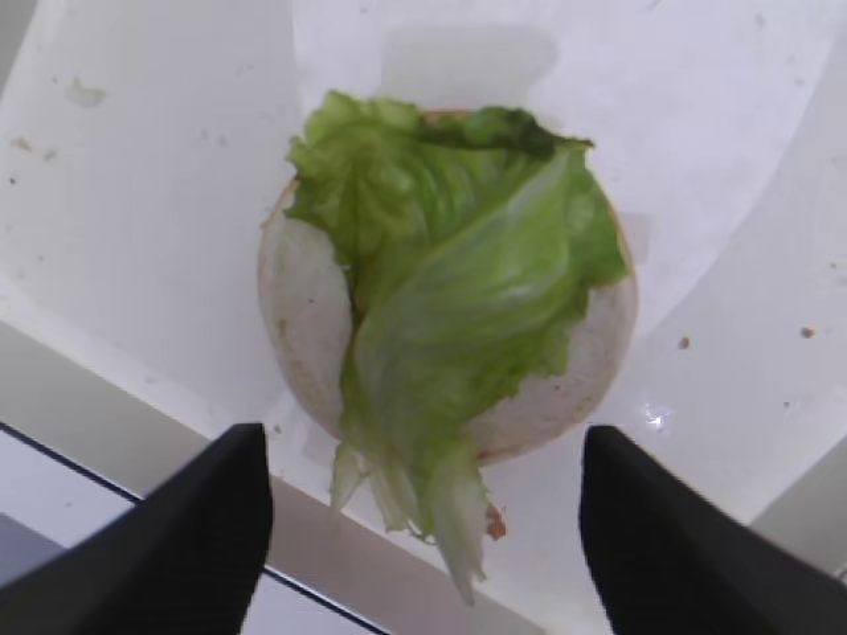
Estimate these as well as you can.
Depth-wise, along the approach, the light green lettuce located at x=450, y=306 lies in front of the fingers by 2.3 cm.
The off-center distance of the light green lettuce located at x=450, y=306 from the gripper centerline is 0.5 cm right.
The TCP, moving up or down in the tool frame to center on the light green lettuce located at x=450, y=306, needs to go 2.5 cm up.
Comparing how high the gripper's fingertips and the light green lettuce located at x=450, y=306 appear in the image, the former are lower.
